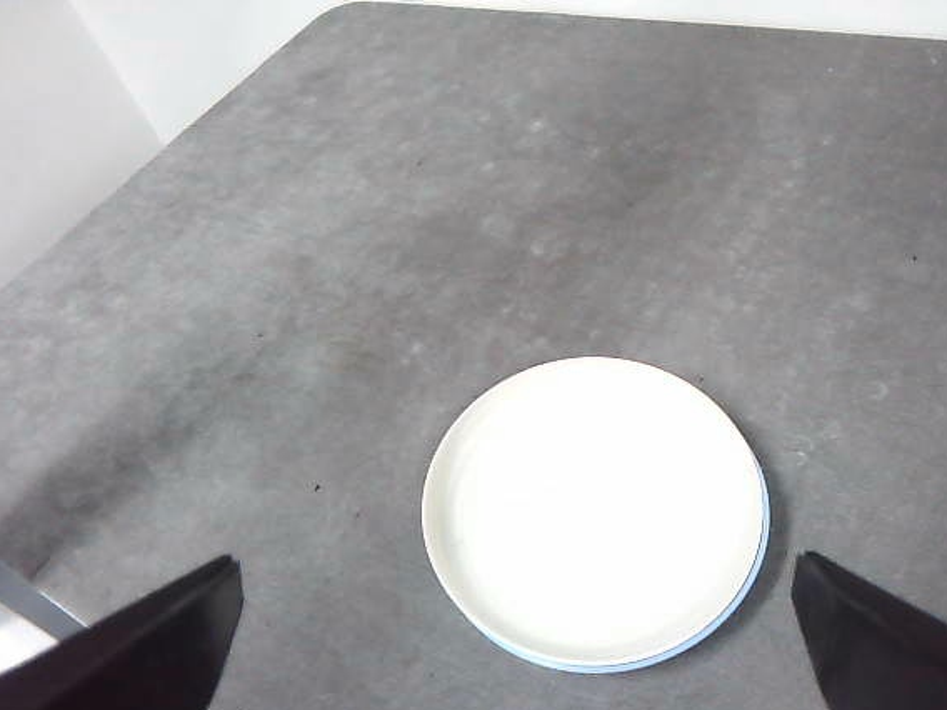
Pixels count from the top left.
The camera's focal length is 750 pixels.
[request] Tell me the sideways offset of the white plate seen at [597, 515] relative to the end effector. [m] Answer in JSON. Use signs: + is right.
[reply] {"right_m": 0.050}
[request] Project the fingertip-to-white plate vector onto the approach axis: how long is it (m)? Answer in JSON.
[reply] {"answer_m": 0.304}
